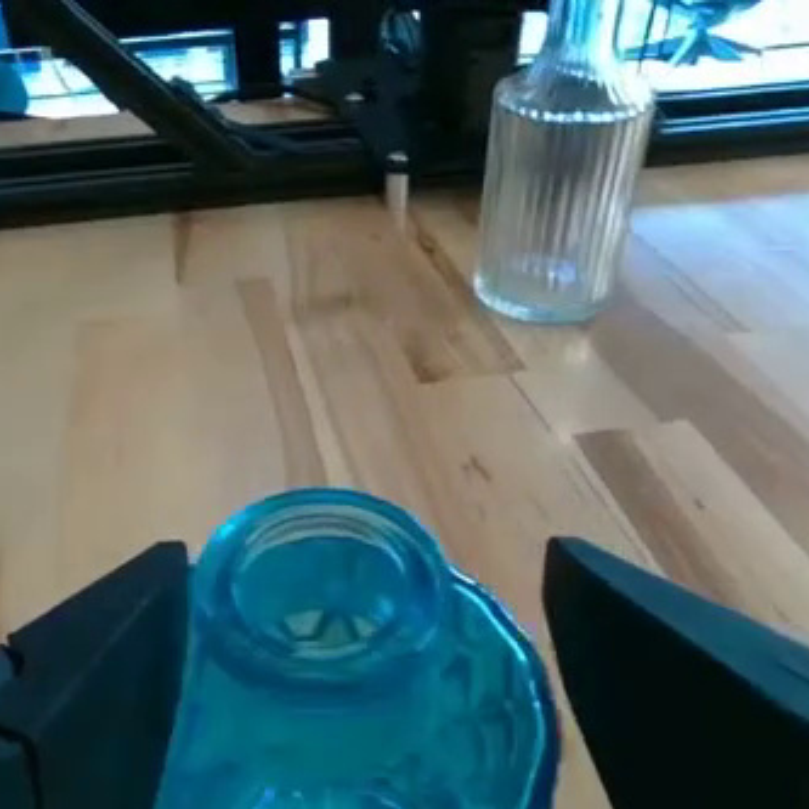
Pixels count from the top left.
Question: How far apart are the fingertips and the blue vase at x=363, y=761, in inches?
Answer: 1.0

